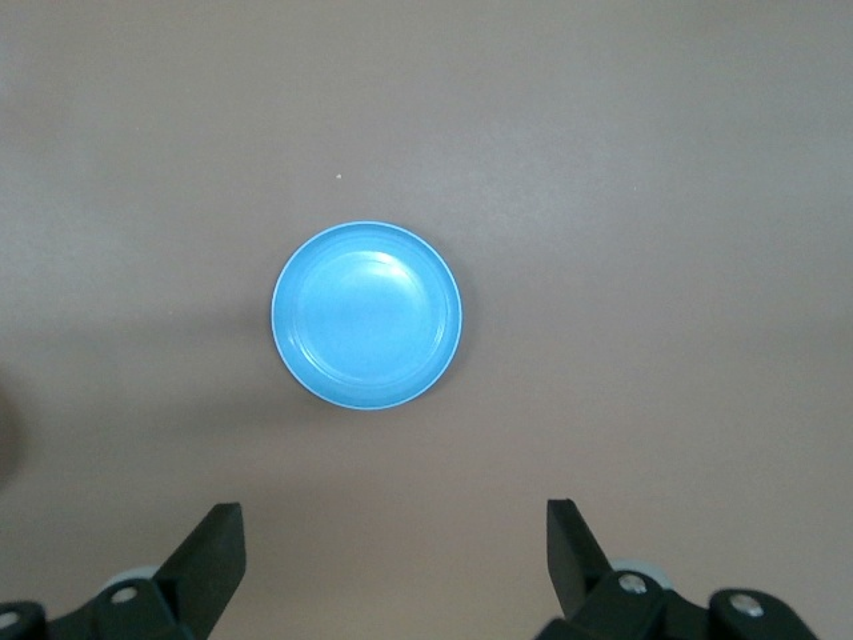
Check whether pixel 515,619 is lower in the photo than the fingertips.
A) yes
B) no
A
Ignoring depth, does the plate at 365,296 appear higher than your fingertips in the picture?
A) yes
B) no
A
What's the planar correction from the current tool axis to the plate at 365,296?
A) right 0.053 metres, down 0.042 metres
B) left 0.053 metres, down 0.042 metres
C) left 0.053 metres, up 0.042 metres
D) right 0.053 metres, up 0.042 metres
C
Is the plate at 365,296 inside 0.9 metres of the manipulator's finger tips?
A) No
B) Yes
B
